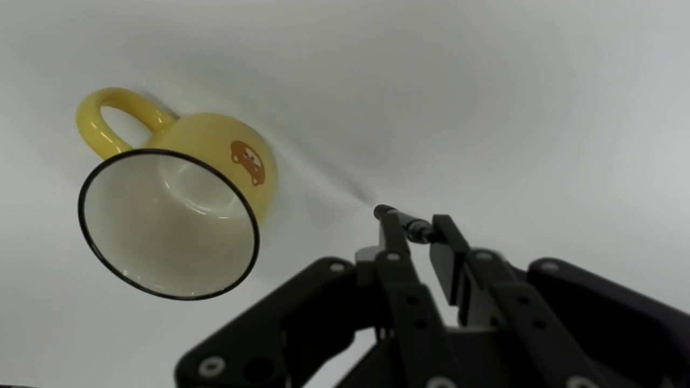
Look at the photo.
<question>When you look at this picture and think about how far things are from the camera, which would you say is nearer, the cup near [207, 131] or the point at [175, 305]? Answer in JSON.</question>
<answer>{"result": "cup near [207, 131]"}</answer>
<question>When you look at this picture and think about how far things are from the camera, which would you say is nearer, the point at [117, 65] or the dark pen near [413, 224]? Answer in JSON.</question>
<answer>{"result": "dark pen near [413, 224]"}</answer>
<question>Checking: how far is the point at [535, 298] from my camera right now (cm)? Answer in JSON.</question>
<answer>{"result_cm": 9.9}</answer>
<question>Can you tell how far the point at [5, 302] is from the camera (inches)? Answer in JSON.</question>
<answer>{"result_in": 14.1}</answer>
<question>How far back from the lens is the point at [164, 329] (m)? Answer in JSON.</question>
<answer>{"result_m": 0.372}</answer>
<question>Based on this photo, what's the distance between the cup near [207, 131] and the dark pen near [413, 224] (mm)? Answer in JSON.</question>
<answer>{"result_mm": 131}</answer>
